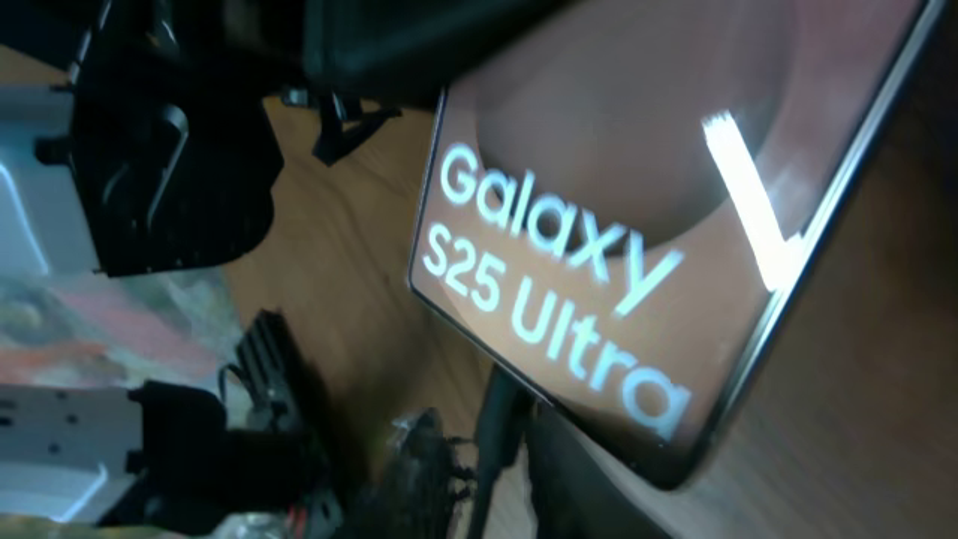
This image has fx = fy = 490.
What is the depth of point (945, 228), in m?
0.226
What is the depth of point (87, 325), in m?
0.860
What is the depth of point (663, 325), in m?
0.074
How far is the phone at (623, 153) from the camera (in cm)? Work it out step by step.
Physical size ≈ 6.2 cm
Opposite edges: (469, 74), (813, 251)
Size in pixels = √((813 - 469)² + (251 - 74)²) = 387 px
Depth = focal length × physical size / size in pixels = 490 × 6.2 / 387 = 7.9 cm
